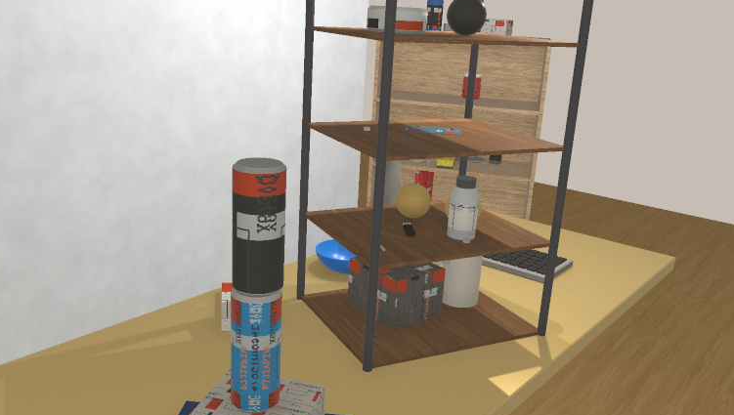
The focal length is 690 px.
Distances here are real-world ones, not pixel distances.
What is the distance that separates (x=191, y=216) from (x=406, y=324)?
0.683 m

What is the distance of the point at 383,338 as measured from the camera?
3.383 feet

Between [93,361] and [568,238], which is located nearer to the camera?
[93,361]

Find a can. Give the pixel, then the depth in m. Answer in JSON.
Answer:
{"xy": [258, 226], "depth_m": 0.668}

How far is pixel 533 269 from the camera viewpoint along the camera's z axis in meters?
1.311

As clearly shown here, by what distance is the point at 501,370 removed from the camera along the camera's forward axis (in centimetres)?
97.2

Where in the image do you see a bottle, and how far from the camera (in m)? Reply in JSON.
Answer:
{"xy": [463, 209], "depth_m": 1.018}

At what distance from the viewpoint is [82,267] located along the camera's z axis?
1362mm

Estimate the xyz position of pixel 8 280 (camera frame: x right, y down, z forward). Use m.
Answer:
(-0.656, 0.134, 1.248)

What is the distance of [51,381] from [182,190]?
2.265 feet

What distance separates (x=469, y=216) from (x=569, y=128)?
19.0cm

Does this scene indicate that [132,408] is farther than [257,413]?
Yes

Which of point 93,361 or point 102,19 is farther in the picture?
point 102,19

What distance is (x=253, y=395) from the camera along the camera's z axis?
720mm

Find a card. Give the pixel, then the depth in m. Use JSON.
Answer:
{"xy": [433, 130], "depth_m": 1.071}

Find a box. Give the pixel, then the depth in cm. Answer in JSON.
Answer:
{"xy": [399, 292], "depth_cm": 104.1}

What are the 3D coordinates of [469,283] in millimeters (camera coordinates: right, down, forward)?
(170, 126, 1143)

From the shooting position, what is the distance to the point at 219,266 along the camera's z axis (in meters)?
1.652

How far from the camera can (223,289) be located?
113.0 cm

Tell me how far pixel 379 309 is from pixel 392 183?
314 mm

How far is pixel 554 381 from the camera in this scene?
8.957 ft
